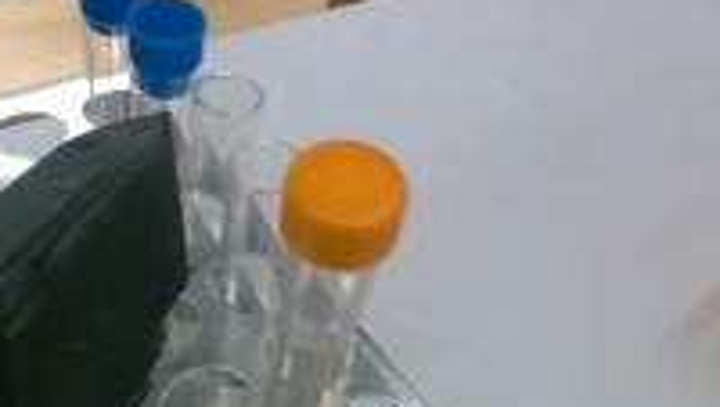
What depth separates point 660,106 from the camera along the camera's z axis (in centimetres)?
39.4

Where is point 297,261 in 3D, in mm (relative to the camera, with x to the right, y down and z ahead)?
(-10, 9, 134)

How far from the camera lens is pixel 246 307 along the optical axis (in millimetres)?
178

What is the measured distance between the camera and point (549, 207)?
327 millimetres

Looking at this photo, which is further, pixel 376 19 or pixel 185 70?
pixel 376 19

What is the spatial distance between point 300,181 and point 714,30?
417 millimetres

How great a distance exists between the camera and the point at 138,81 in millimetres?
176

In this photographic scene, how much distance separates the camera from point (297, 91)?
14.12 inches

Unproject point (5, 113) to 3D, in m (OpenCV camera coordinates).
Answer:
(-0.091, -0.024, 0.212)

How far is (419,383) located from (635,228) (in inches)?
5.02

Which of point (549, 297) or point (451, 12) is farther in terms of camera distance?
point (451, 12)

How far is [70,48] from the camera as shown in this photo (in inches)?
15.32

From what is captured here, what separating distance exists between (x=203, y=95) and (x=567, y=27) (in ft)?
1.051

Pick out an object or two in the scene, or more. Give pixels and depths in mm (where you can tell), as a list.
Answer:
- clear orange-capped tube (325, 286)
- blue-capped tubes (138, 37): 165 mm

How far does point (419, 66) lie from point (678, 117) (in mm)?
138

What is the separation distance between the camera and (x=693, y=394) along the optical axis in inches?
10.58

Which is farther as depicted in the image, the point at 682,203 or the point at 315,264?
the point at 682,203

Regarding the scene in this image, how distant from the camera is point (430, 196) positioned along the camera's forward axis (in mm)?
322
